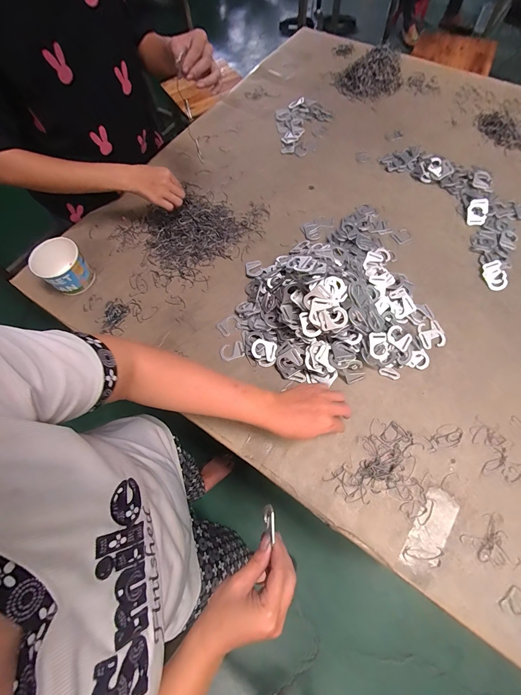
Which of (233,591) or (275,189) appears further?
(275,189)

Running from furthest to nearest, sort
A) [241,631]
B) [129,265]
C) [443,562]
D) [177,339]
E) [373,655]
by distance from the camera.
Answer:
[373,655]
[129,265]
[177,339]
[443,562]
[241,631]

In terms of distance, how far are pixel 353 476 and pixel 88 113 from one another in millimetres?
813

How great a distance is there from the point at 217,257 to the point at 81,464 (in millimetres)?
506

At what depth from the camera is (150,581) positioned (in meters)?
0.272

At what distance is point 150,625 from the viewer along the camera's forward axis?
255mm

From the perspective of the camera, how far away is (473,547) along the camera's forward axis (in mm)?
421

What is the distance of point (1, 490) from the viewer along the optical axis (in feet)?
0.612

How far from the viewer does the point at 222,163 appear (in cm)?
76.0

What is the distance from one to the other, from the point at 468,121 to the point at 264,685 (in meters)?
1.760

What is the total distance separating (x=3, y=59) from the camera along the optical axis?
1.718 ft

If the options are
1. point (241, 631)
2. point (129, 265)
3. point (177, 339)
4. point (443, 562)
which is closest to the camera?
point (241, 631)

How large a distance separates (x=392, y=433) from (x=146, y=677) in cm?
41.4

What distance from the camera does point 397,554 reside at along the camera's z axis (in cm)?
42.0

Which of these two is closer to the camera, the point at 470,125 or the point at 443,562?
the point at 443,562

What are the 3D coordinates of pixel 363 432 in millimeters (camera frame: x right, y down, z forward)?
(169, 140, 490)

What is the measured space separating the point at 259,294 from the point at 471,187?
21.95 inches

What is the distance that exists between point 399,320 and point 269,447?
33.4 centimetres

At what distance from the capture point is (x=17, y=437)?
0.663 ft

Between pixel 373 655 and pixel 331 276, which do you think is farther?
pixel 373 655

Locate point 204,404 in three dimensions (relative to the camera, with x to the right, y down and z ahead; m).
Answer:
(-0.076, 0.077, 0.401)

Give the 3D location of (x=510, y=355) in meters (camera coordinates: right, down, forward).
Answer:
(0.438, 0.015, 0.522)

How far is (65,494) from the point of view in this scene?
0.225 meters
